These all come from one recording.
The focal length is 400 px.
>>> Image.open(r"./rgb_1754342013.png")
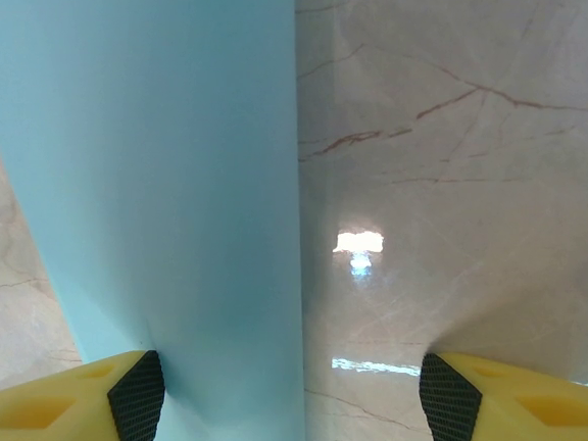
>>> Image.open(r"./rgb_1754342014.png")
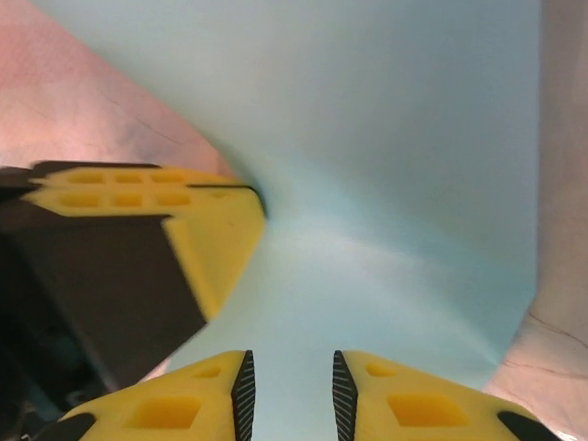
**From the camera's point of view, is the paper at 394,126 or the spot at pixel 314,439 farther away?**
The spot at pixel 314,439.

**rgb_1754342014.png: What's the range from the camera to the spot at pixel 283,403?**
17.8 cm.

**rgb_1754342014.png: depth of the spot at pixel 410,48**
8.6 cm.

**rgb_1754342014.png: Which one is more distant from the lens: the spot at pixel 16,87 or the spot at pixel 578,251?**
The spot at pixel 16,87.

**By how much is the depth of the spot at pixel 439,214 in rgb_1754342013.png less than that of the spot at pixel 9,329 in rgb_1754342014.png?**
2.5 cm.

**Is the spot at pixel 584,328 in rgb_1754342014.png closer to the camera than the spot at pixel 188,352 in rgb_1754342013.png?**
Yes.

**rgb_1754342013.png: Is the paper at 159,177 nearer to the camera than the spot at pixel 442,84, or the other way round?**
The spot at pixel 442,84.

